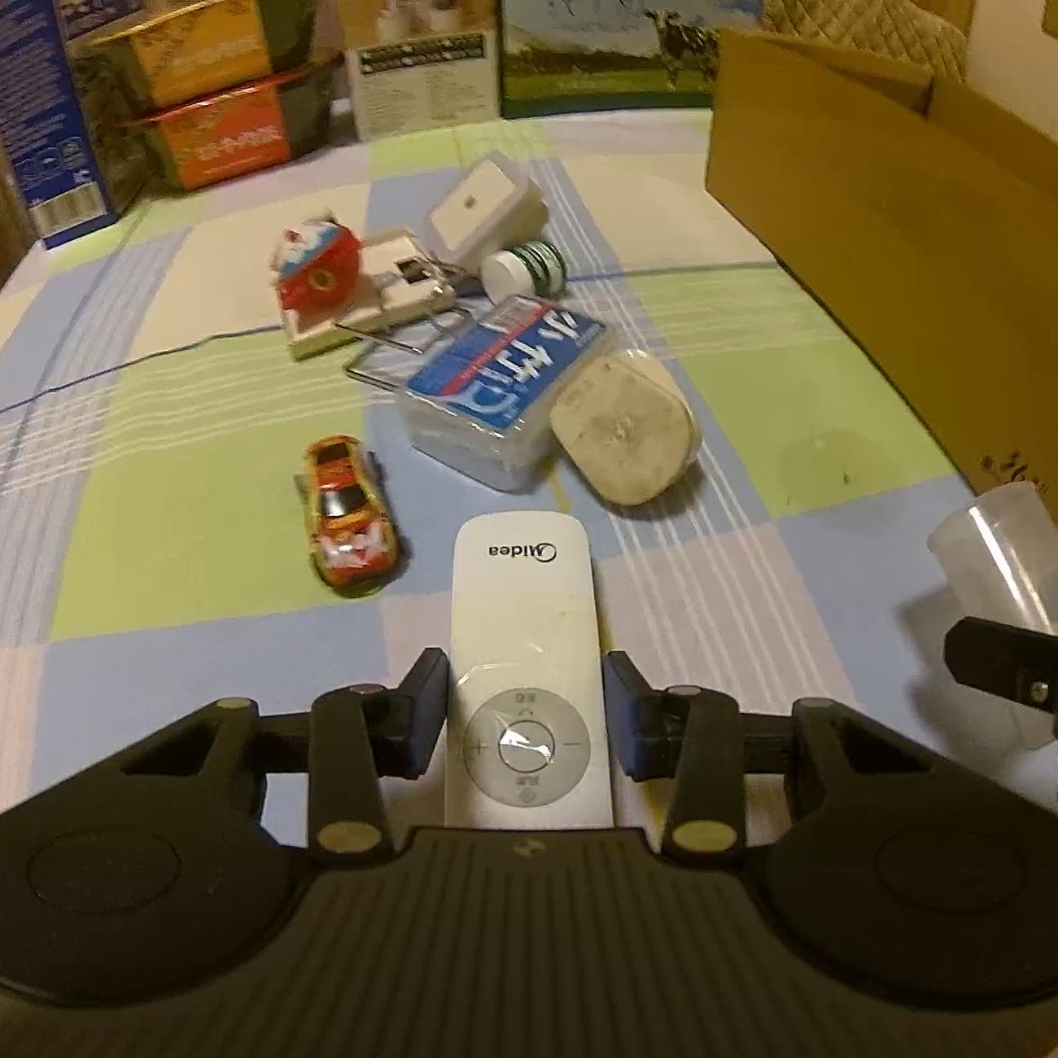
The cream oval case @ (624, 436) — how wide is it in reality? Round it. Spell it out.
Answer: Five centimetres.
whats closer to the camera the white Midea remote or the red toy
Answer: The white Midea remote.
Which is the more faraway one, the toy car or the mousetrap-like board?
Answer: The mousetrap-like board.
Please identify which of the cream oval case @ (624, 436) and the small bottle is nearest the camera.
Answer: The cream oval case.
